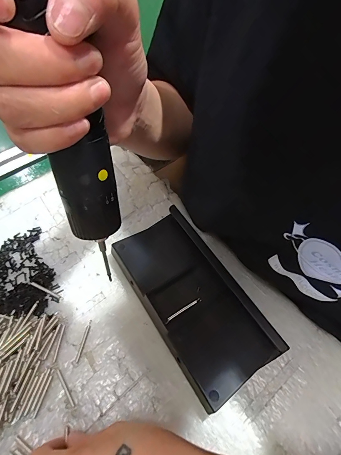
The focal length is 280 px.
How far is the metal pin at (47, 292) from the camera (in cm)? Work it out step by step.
Edge pixels: (28, 283), (61, 300)
Physical size ≈ 3.6 cm
Size in the image = √((61 - 28)² + (300 - 283)²) = 37 px
Distance from the camera = focal length × physical size / size in the image = 280 × 3.6 / 37 = 27.2 cm
